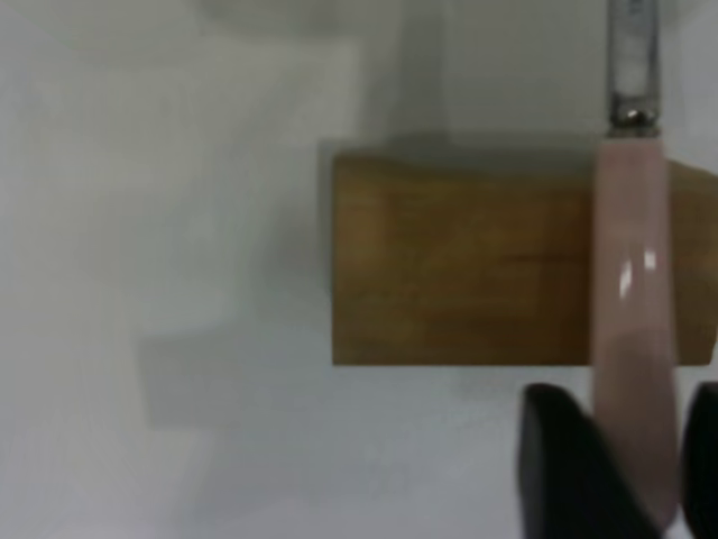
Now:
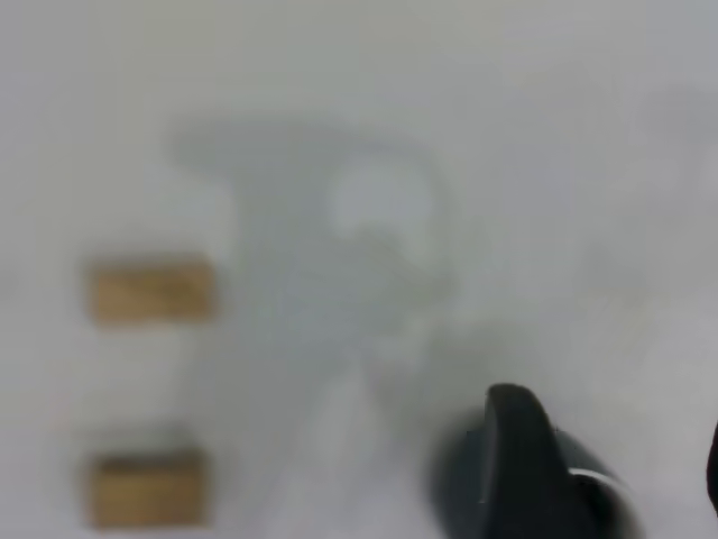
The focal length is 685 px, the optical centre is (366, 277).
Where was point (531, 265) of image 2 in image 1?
out of view
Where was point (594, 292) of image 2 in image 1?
out of view
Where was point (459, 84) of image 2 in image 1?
out of view
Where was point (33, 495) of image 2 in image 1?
[182, 249]
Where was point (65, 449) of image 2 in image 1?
[257, 137]
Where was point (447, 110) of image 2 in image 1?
out of view
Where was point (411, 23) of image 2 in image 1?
out of view
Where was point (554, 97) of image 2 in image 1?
out of view
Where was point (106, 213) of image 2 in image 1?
out of view
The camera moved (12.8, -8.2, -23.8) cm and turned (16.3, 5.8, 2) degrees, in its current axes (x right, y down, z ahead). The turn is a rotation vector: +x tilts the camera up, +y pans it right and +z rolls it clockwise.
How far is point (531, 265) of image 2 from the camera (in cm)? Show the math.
Same point in image 1: out of view, so can't triangulate
Estimated depth ≈ 41.7 cm
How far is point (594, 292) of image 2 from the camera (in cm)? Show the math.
Same point in image 1: out of view, so can't triangulate
Estimated depth ≈ 42.2 cm
